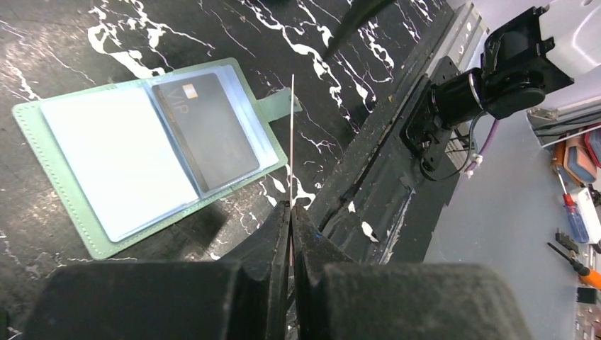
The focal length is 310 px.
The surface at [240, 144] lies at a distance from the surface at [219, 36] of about 102mm.
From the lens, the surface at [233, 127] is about 246mm away.
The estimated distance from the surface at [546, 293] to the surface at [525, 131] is 297mm.
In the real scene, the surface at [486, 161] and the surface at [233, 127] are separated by 421mm, point to point.
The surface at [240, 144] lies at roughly 248mm from the camera.
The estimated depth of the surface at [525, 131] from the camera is 590mm.
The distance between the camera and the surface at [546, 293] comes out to 495mm.
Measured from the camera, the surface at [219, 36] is 268mm away.
